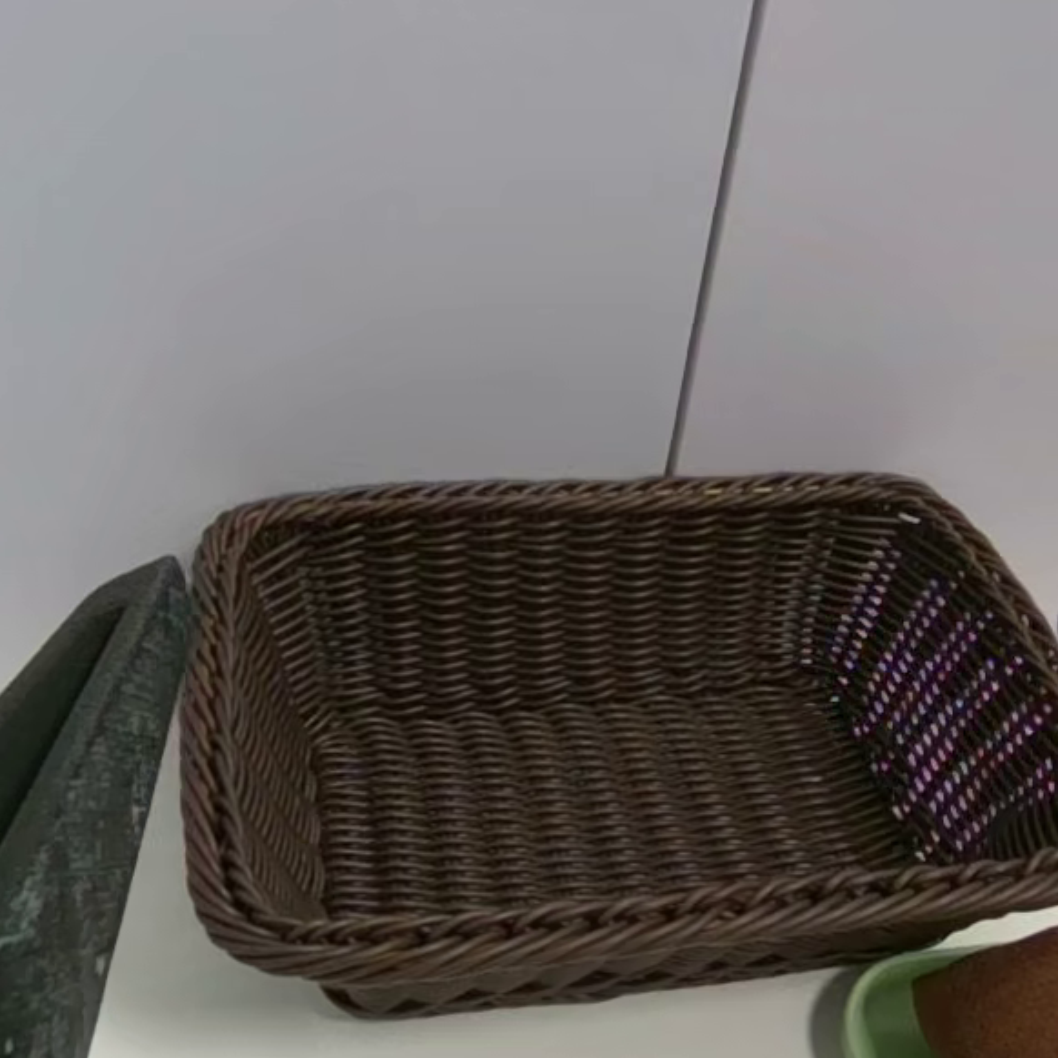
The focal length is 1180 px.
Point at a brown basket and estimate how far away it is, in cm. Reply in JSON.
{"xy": [635, 735], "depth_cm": 49.7}
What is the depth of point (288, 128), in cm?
35.5
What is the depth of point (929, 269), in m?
0.426
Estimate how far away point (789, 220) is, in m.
0.404
